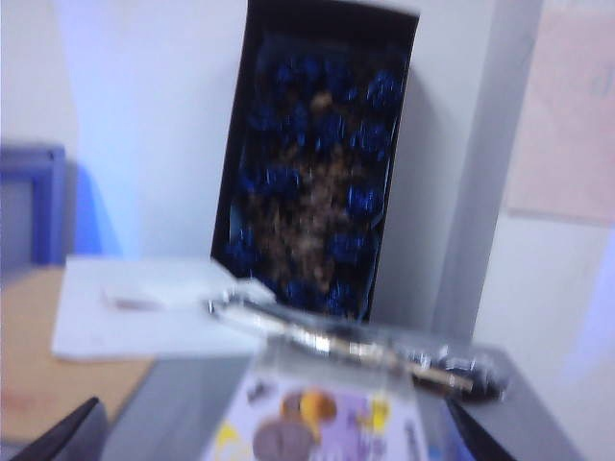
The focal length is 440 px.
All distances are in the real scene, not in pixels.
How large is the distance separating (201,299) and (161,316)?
49mm

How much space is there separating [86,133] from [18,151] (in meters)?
0.12

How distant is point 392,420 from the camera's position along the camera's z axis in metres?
0.25

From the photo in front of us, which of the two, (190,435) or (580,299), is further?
(580,299)

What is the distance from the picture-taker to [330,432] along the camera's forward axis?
0.23 metres

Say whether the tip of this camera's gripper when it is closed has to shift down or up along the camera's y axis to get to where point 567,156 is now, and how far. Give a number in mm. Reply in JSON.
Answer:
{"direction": "up", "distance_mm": 113}

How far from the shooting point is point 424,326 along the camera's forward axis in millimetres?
694

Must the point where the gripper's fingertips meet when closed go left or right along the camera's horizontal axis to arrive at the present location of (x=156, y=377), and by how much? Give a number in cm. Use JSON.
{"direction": "left", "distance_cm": 8.3}

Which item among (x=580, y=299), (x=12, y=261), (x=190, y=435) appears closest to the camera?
(x=190, y=435)

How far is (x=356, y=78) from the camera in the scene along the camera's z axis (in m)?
0.58

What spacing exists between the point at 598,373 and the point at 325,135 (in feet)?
1.39

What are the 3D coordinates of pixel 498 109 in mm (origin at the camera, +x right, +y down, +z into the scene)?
(223, -145, 529)

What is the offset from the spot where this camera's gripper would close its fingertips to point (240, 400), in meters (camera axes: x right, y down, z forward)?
(-0.032, 0.060, 0.151)

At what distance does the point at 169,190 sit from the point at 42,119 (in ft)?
0.75

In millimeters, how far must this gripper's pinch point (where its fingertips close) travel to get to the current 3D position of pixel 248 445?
135

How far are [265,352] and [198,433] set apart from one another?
0.312 feet

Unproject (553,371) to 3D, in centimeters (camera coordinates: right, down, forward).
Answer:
(26.9, 15.9, 49.1)

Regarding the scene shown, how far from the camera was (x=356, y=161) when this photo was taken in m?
0.57

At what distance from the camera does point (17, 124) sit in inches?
27.43

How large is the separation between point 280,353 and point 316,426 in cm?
8.2

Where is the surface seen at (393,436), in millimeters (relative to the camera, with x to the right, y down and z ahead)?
(43, 111, 236)

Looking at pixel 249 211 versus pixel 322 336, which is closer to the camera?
pixel 322 336

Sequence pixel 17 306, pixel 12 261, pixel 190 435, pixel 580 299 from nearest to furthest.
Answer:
pixel 190 435 < pixel 17 306 < pixel 580 299 < pixel 12 261

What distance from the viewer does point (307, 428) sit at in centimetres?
23.0

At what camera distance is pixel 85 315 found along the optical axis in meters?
0.32

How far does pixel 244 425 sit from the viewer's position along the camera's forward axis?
0.23 m
